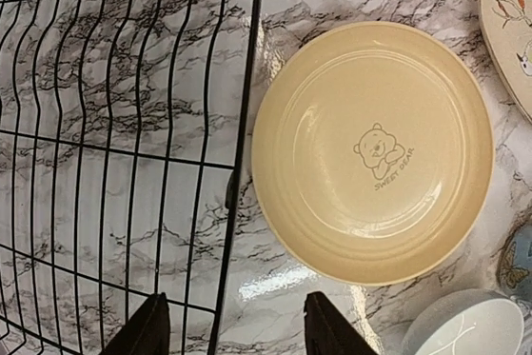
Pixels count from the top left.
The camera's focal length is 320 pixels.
[request] Would a gripper starting at the right edge of the image have more or less risk of hitting the dish rack at pixel (x=90, y=32) than one at the left edge?
[reply] Less
[request] If I add a logo on one half, which half makes it overlap the part of the dish rack at pixel (x=90, y=32), right or left?
[reply] Left
[request] Turn this picture through a full turn: is the plate at pixel (x=374, y=145) then on the right or left of it?
[reply] Right
